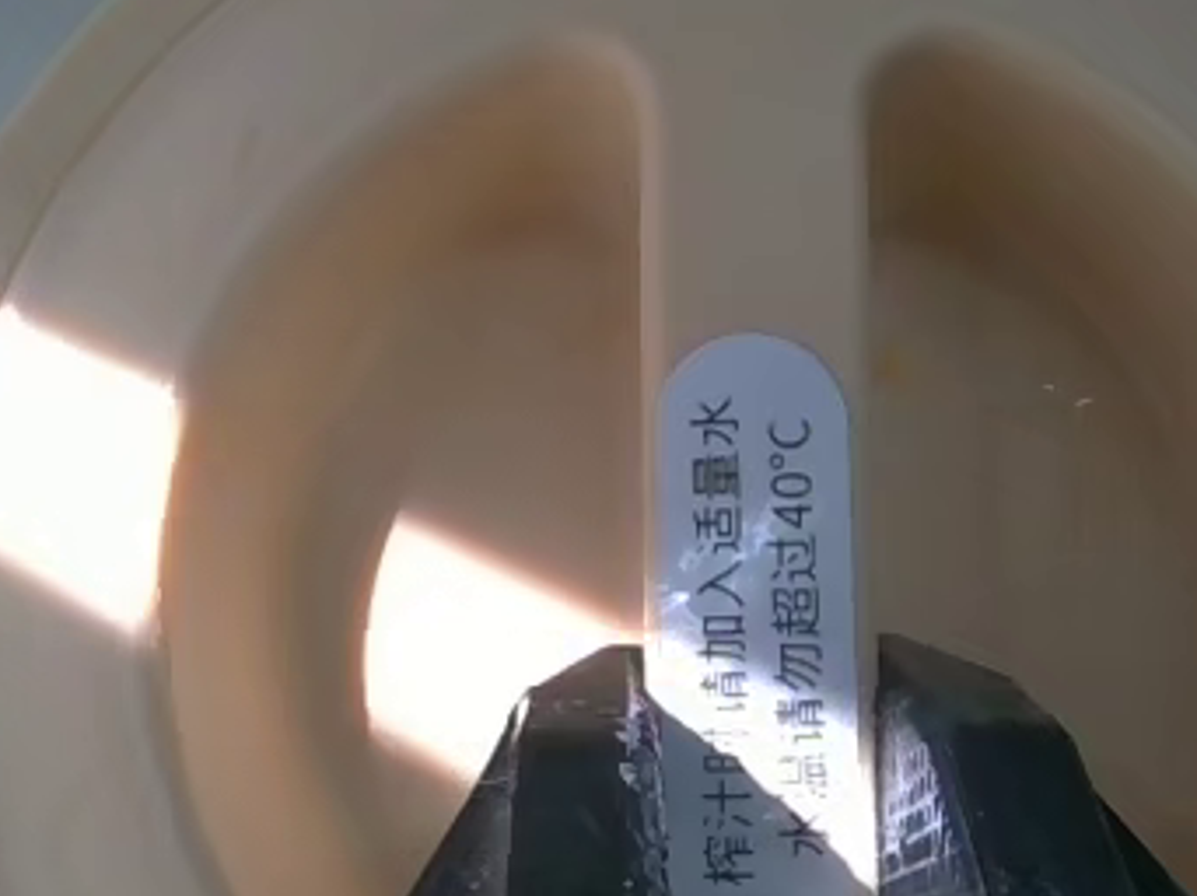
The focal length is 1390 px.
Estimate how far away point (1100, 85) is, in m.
0.105
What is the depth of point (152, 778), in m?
0.101
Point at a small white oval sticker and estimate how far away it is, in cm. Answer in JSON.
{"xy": [754, 677], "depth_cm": 9.0}
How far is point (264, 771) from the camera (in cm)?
10.9
